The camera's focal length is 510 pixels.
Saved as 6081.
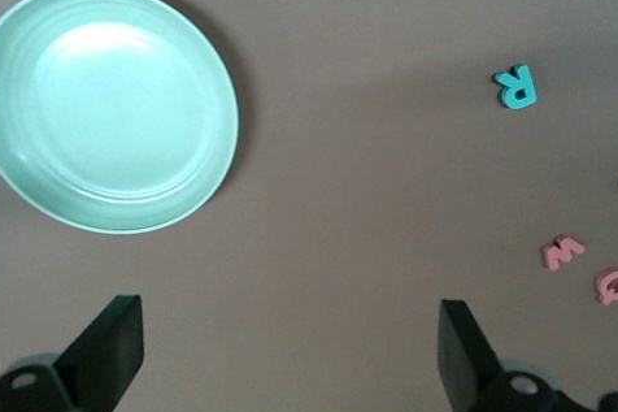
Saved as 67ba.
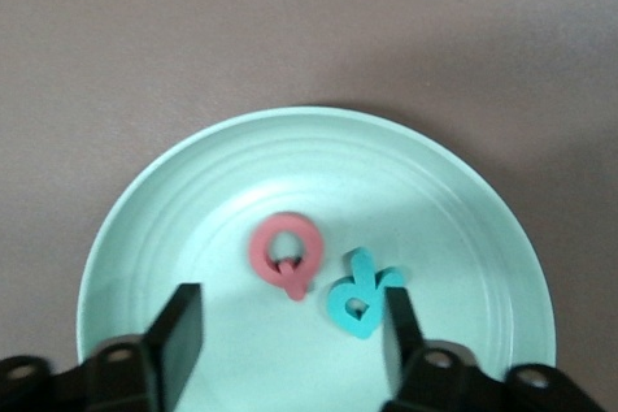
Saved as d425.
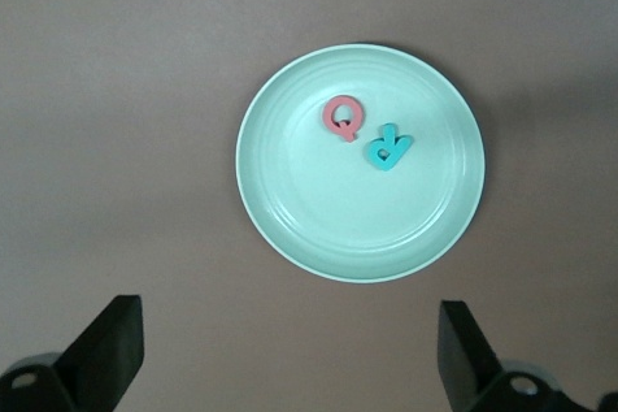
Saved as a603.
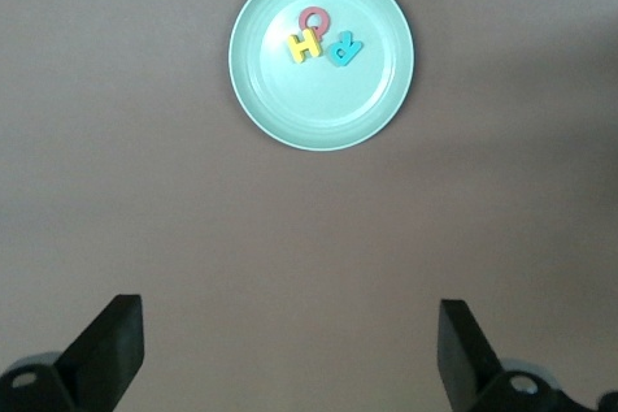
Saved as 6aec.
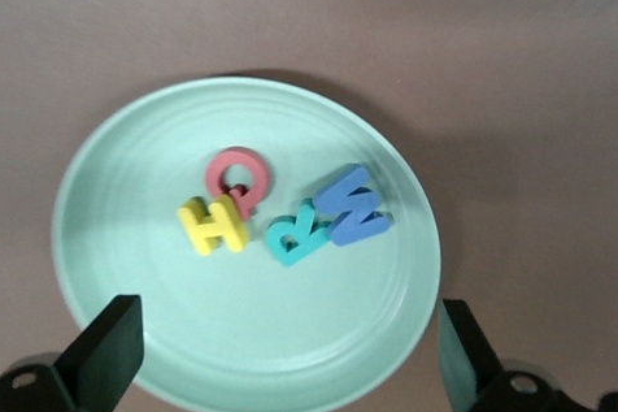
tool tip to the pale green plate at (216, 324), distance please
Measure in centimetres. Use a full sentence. The straight-line distance between the gripper tips and the pale green plate at (216, 324) is 14.9 cm.
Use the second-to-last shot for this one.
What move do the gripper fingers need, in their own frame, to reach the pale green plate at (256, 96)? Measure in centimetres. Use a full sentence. Measured from the fingertips in the gripper frame, the pale green plate at (256, 96) lies 6.6 cm to the left, 6.8 cm up and 40.9 cm forward.
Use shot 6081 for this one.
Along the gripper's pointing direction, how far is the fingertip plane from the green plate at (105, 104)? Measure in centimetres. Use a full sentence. Along the gripper's pointing direction, the green plate at (105, 104) lies ahead of the fingertips by 24.2 cm.
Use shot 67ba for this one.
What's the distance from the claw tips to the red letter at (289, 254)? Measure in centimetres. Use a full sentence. Distance from the claw tips to the red letter at (289, 254) is estimated at 6.4 cm.
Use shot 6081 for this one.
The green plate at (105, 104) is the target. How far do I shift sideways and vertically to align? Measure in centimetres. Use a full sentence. To face the green plate at (105, 104) head-on, the hand should translate 16.4 cm to the left and 6.5 cm up.
